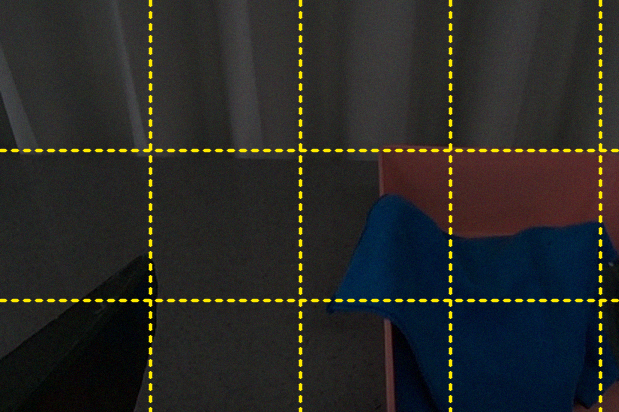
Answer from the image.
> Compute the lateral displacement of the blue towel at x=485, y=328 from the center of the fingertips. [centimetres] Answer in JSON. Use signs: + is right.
{"right_cm": 10.9}
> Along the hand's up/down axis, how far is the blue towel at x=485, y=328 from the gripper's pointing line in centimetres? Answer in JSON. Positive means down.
{"down_cm": 23.6}
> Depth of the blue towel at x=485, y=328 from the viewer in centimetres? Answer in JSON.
{"answer_cm": 38.9}
